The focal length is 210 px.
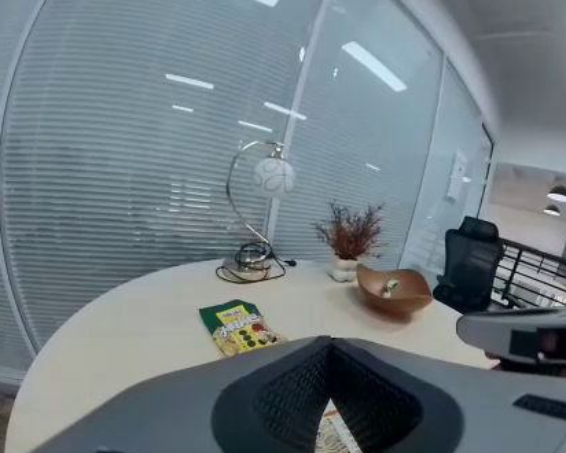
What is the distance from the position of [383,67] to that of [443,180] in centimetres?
115.4

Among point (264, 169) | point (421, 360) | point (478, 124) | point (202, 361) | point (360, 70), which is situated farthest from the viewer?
point (478, 124)

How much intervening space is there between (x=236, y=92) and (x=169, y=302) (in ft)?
2.331

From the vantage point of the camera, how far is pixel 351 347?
0.286 feet

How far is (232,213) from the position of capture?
0.816 meters

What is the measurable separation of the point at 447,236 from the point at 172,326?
180.0cm

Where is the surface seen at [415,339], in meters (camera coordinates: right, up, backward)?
(0.291, -0.260, -0.367)

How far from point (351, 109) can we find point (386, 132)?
299 millimetres

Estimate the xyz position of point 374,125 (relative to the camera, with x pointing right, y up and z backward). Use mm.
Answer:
(468, 554, -982)

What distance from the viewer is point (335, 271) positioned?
26.00 inches

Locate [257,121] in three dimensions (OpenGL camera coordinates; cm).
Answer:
(-10.7, 40.0, -76.4)

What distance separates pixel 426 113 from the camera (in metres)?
1.167

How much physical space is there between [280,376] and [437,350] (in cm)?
46.9

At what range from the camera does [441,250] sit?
5.948 ft

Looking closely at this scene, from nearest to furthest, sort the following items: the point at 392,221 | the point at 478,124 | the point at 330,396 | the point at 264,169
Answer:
the point at 330,396 → the point at 264,169 → the point at 392,221 → the point at 478,124

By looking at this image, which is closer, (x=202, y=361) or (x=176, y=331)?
(x=202, y=361)

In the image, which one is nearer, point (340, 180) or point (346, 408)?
point (346, 408)

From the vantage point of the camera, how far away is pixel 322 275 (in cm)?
69.1

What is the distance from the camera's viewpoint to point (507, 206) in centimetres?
217.2

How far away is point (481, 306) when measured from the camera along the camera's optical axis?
3.466 feet

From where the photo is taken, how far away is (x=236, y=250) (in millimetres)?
859

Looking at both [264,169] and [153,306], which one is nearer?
[153,306]

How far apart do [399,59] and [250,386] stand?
155.6 centimetres
